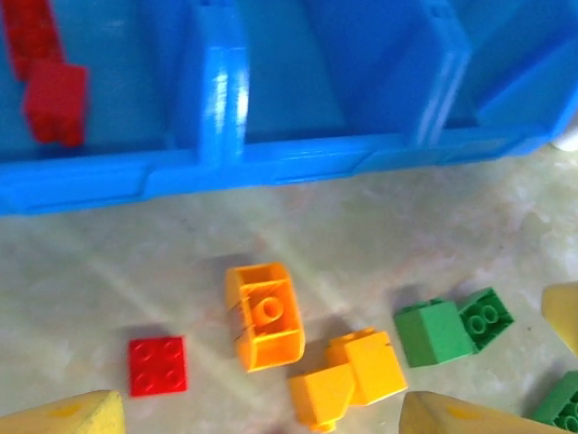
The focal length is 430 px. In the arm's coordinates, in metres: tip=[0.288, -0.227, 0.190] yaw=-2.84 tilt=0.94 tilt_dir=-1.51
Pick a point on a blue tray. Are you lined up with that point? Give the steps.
Blue tray: pixel (221, 91)
Spot straight below the gripper: (170, 411)
Gap right in the picture ≈ 0.000 m
Gap up in the picture ≈ 0.152 m
Picture right, in the arm's axes = (cos(yaw), sin(yaw)) = (cos(-2.84), sin(-2.84)) = (-0.955, -0.297)
Picture up, in the arm's axes = (-sin(yaw), cos(yaw)) = (0.297, -0.955)
Move = gap right * picture right + gap up * picture up = 0.000 * (-0.955, -0.297) + 0.152 * (0.297, -0.955) = (0.045, -0.145) m
Target = tip + move = (0.288, -0.227) + (0.045, -0.145) = (0.333, -0.372) m
Distance to move = sqrt(0.045^2 + (-0.145)^2) = 0.152 m
Lined up (within 0.02 m)? 0.152 >= 0.02, so no
